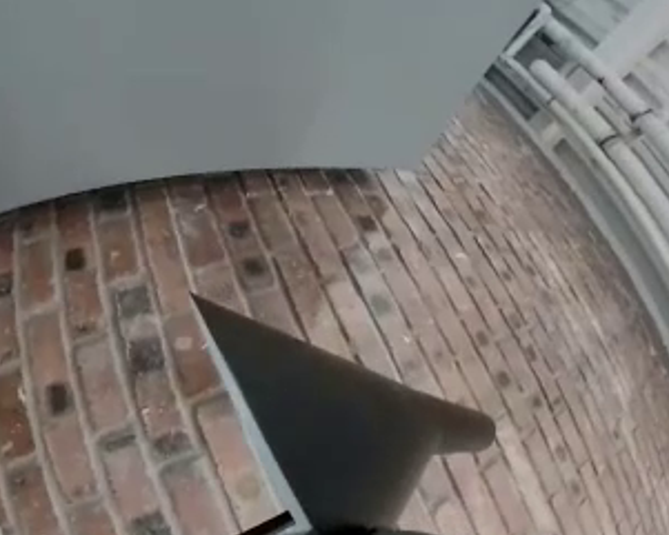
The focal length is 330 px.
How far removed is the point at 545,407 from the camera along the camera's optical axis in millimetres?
528

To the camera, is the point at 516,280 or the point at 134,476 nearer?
the point at 134,476

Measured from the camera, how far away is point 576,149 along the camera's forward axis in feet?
4.939

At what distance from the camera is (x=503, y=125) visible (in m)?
1.322

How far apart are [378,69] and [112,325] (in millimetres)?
459

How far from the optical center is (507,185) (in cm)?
98.2

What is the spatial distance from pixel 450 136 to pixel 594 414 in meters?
0.855

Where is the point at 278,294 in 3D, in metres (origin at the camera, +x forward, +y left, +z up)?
(0.472, 0.078, -0.036)

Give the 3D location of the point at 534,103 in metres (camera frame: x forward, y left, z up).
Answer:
(1.551, -0.963, 0.877)

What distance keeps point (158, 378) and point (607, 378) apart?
3.124 feet

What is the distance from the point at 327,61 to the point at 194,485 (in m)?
0.507

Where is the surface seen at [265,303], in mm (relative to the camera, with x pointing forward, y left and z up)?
(456, 94, -46)

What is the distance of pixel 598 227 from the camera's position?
3.923ft

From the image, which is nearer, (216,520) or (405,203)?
(216,520)

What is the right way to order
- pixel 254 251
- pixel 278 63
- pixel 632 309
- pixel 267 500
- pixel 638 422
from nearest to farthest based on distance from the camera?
pixel 267 500
pixel 278 63
pixel 254 251
pixel 638 422
pixel 632 309

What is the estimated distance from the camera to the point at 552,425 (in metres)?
0.508

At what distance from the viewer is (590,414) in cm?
56.4

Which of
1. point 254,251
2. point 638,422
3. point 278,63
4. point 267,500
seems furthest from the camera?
point 638,422

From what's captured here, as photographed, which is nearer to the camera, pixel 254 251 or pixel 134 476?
pixel 134 476

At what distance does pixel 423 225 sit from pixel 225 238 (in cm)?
39.0

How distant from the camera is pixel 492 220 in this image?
0.813m

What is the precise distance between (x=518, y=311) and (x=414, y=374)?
331 millimetres

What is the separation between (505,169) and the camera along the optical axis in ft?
3.424
